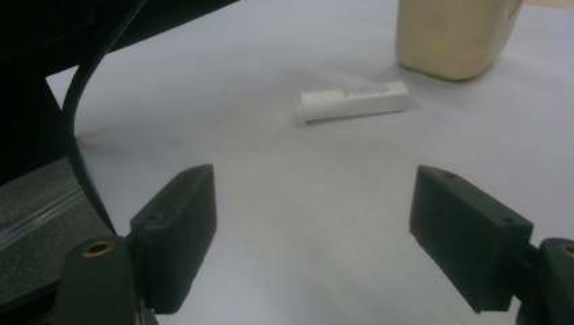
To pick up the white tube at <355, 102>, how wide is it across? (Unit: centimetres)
Something like 2.3 centimetres.
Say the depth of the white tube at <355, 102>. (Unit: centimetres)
Depth: 24.5 centimetres.
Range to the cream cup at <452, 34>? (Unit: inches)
Depth: 9.4 inches.
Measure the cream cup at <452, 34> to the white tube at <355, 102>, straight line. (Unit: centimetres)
About 9.6 centimetres apart.
